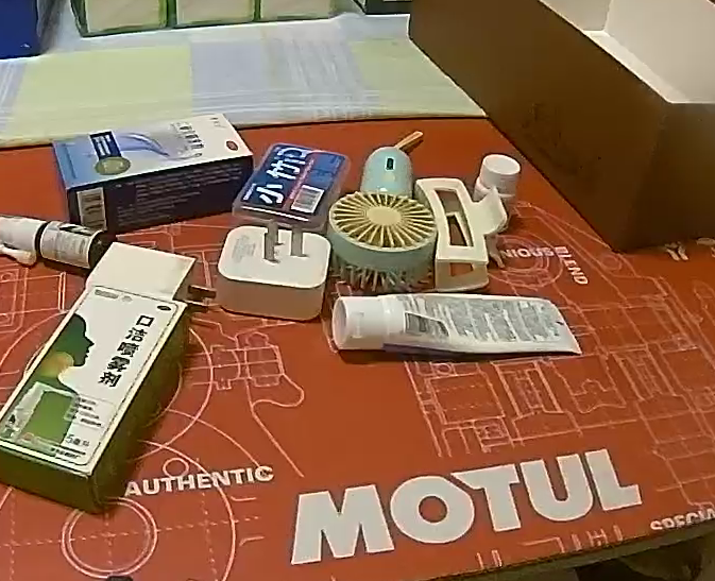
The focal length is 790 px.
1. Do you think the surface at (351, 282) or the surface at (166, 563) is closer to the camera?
surface at (166, 563)
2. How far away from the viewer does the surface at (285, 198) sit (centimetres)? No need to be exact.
47
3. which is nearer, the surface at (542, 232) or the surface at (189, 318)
surface at (189, 318)
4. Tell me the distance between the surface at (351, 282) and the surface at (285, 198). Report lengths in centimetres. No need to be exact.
6
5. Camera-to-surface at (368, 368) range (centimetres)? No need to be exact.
41
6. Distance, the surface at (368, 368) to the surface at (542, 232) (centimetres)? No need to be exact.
18
